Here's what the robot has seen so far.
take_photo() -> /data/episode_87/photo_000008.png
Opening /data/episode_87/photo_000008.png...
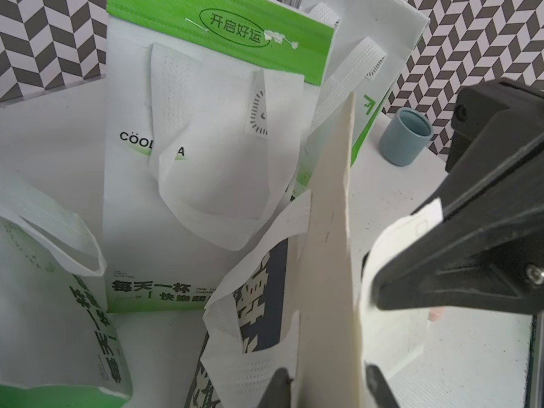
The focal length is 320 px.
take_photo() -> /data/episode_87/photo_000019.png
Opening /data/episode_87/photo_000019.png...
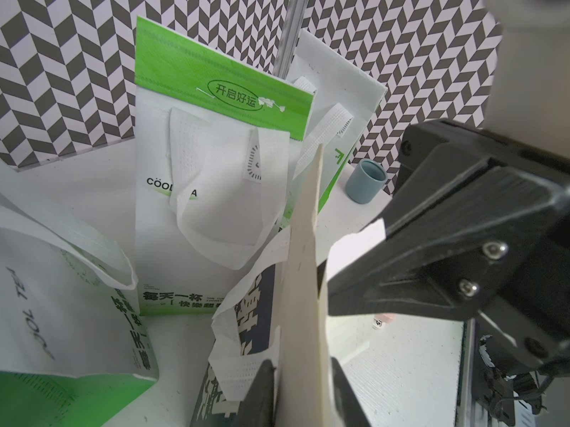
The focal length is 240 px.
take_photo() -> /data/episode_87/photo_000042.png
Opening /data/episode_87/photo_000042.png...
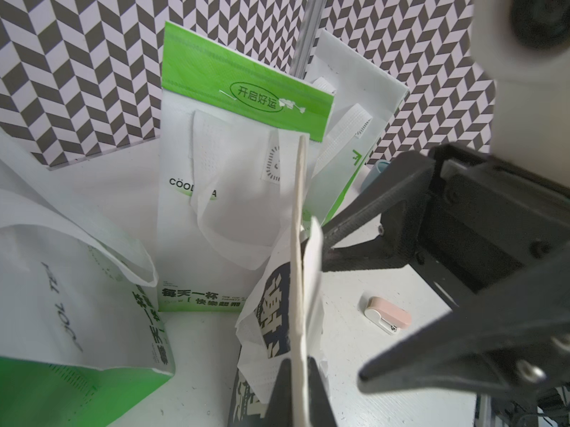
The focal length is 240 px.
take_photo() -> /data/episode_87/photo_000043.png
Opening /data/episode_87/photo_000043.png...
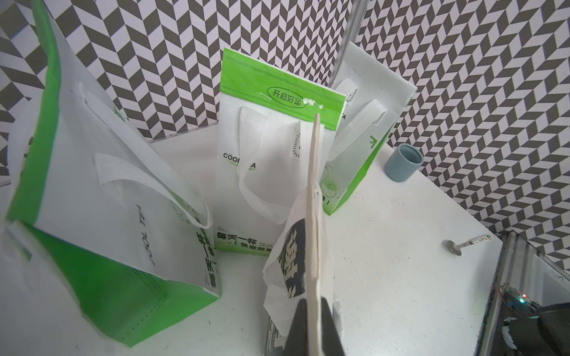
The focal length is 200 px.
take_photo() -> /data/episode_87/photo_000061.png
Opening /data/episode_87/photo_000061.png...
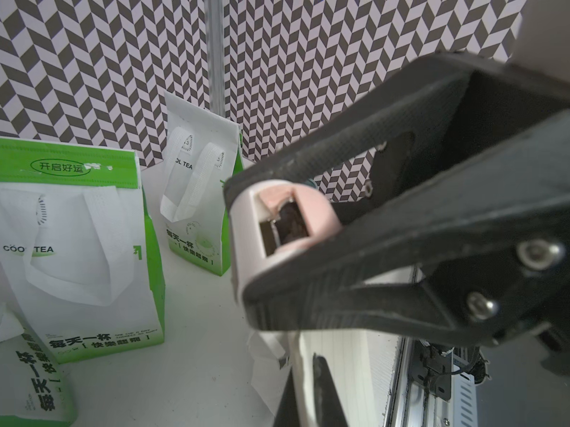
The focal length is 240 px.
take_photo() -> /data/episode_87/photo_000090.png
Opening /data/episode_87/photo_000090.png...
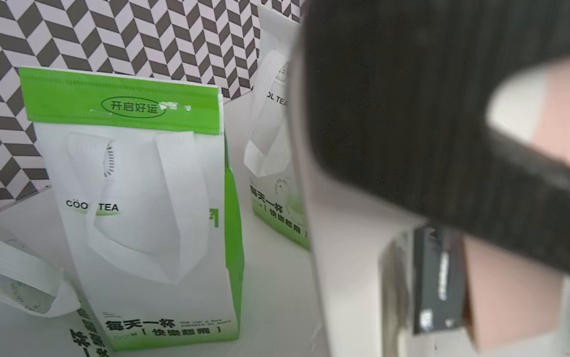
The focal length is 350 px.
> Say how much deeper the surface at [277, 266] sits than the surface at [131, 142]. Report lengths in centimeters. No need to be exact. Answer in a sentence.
The surface at [277, 266] is farther by 18 centimeters.
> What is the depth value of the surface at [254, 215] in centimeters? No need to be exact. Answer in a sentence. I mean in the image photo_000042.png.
Its depth is about 20 centimeters.
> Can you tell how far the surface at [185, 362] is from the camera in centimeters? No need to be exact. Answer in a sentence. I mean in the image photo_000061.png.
That's 34 centimeters.
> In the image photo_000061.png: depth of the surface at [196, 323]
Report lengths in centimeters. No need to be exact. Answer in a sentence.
I'd estimate 38 centimeters.
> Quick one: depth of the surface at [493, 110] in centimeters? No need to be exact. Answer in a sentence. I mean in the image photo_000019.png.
It's roughly 10 centimeters from the lens.
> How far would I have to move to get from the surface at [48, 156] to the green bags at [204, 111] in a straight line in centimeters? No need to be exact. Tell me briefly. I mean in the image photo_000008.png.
approx 29 centimeters
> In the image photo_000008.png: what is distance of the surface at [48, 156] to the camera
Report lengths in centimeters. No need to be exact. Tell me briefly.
Around 39 centimeters.
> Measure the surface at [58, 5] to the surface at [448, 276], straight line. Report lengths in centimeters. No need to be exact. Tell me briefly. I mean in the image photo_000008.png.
Roughly 48 centimeters in a straight line.
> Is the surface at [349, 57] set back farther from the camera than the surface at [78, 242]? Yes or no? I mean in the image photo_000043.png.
yes
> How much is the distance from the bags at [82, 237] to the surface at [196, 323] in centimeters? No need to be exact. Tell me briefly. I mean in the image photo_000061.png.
~21 centimeters
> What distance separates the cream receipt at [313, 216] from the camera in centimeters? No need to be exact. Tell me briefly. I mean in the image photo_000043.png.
10 centimeters.
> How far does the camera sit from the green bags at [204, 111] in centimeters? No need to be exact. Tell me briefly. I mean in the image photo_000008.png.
Approximately 19 centimeters.
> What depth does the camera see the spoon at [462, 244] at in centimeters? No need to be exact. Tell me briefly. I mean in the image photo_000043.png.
Looks like 48 centimeters.
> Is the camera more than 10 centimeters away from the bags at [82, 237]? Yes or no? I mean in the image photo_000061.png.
yes
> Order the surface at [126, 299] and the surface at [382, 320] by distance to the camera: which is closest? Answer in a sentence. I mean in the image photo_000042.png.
Pretty sure it's the surface at [126, 299].
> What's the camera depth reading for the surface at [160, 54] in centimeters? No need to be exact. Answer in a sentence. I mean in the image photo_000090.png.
That's 61 centimeters.
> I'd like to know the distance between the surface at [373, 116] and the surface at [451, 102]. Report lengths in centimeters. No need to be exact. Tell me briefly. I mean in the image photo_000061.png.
About 3 centimeters.
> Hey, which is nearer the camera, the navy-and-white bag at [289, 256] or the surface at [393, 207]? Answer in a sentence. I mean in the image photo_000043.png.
The navy-and-white bag at [289, 256] is closer.
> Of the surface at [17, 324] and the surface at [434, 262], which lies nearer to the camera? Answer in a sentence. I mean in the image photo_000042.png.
The surface at [17, 324] is the nearer one.
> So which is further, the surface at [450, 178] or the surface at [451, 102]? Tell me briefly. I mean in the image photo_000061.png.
The surface at [451, 102], by depth.
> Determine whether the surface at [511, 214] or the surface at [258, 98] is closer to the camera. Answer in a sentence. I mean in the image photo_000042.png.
It looks like the surface at [511, 214] is nearer.
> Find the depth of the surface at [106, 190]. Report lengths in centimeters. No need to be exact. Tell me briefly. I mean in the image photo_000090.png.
About 30 centimeters from the camera.
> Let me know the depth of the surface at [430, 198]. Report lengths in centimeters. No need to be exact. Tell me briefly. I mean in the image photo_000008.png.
10 centimeters or so.
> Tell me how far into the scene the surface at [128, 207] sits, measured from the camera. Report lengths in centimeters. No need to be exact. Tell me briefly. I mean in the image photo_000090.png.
About 30 centimeters from the camera.
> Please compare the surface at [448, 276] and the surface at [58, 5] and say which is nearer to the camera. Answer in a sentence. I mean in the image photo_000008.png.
The nearer one is the surface at [448, 276].
